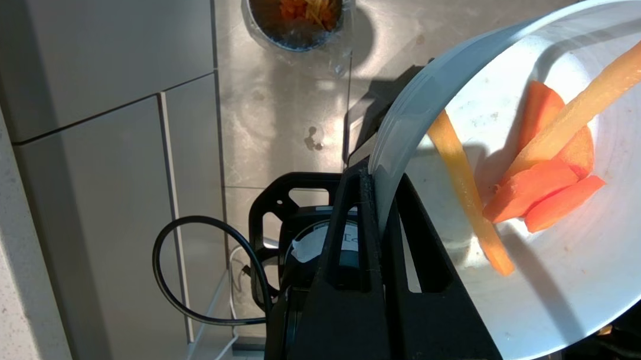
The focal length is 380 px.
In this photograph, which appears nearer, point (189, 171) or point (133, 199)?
point (133, 199)

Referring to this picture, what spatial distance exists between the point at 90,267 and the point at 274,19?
590 mm

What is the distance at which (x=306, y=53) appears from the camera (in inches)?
29.99

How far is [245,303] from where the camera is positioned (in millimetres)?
1329

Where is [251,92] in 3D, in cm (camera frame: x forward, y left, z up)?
(105.7, 18.7, 23.6)

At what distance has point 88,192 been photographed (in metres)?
0.484

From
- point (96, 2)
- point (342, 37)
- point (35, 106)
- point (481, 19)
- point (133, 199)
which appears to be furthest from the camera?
point (481, 19)

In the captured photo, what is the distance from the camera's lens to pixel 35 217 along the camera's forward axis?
39.6 cm

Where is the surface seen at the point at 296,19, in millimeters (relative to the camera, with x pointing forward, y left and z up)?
(858, 54, 351)

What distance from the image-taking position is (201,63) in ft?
2.855

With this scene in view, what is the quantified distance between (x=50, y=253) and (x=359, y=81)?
80.4 cm

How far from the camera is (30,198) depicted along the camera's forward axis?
0.391m

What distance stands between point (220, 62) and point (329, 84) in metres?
0.288

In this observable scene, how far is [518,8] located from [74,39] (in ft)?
3.119

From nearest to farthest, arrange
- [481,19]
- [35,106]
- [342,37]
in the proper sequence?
[35,106] < [342,37] < [481,19]

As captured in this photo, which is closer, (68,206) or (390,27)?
(68,206)

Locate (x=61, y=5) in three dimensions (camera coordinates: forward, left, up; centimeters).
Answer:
(42.4, 27.3, 18.4)

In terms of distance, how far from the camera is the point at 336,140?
3.630ft

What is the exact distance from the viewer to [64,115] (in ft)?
1.439

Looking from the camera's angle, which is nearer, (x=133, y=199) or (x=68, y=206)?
(x=68, y=206)

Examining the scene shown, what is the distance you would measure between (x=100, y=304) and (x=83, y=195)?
0.498 ft

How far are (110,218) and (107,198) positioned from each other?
0.029 m

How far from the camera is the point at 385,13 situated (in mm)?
963
